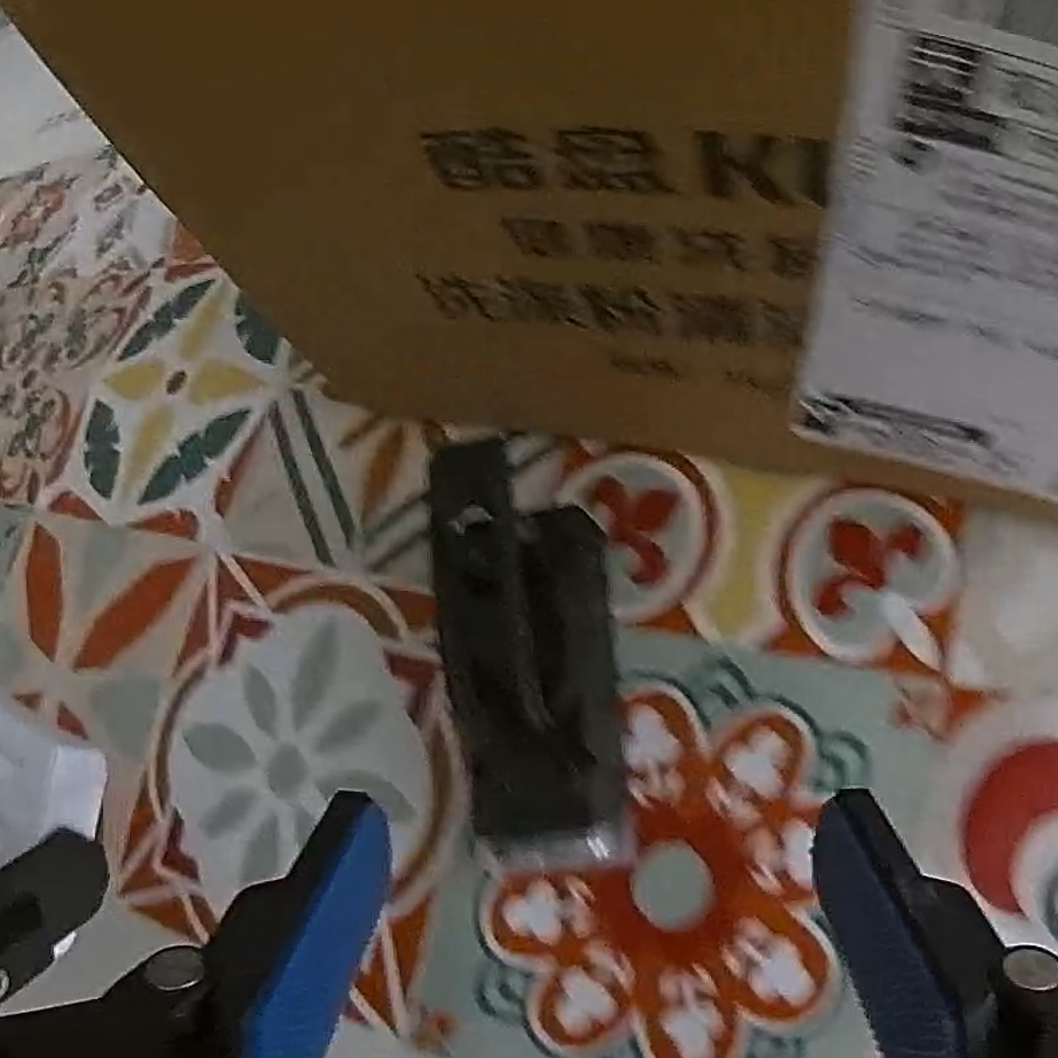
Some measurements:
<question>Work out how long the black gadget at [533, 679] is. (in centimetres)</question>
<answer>7.0</answer>
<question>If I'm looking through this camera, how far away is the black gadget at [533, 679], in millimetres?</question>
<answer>136</answer>
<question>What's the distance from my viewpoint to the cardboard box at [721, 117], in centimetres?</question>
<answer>8.4</answer>
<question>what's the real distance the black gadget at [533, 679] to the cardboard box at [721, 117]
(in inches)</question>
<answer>3.6</answer>
